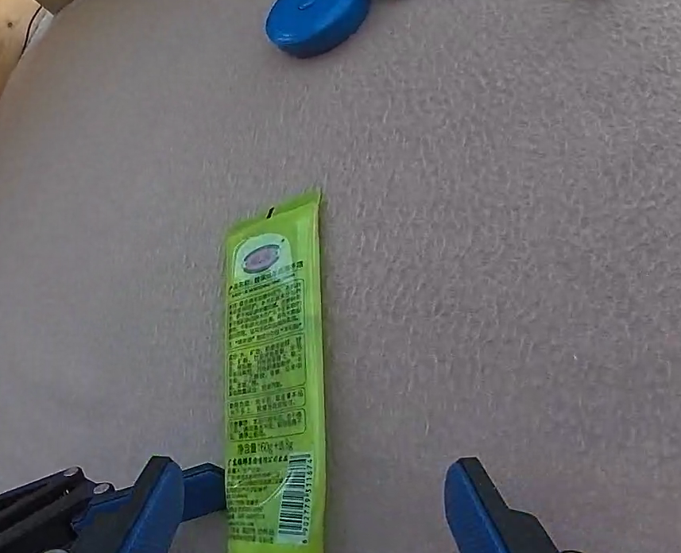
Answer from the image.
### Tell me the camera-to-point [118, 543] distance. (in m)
~0.072 meters

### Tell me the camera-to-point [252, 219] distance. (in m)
~0.195 meters

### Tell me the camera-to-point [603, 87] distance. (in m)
~0.134 meters

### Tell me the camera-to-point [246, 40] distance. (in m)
~0.239 meters

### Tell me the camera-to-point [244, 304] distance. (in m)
~0.175 meters

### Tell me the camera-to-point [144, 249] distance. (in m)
~0.233 meters

